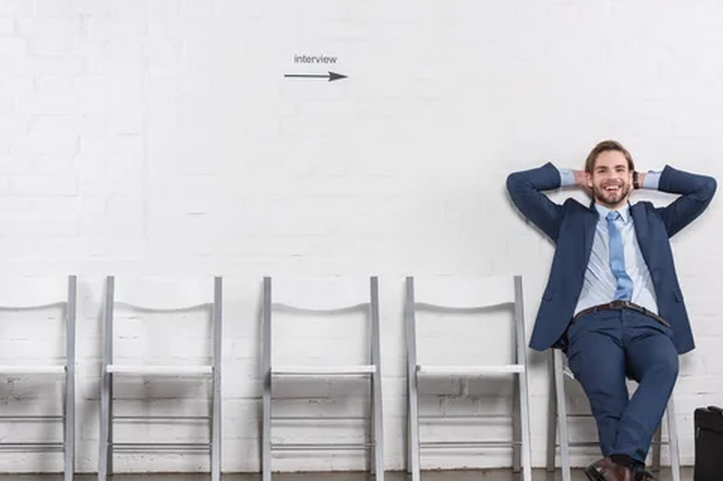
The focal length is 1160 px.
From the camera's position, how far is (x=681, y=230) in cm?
531

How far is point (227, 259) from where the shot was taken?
515cm

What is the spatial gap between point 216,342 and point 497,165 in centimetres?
151

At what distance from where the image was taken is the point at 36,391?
16.6 ft

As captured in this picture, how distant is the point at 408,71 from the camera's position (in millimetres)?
5249

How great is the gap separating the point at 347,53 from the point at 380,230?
810mm

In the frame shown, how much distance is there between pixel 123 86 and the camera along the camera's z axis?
5.12m

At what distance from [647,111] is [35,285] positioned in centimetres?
287

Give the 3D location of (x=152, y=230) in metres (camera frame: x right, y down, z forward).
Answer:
(-0.93, -0.05, 5.13)

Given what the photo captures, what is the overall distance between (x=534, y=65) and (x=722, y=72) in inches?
35.0

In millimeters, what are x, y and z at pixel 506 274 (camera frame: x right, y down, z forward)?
(662, 158, 5287)

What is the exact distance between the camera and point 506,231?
529 cm

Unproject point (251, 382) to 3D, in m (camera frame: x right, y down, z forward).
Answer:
(-0.49, 0.64, 5.15)

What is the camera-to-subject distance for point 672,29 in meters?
5.37

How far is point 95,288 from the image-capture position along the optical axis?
16.7ft

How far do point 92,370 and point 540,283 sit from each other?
206 centimetres

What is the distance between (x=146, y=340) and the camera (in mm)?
5115

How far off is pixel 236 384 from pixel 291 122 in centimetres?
120
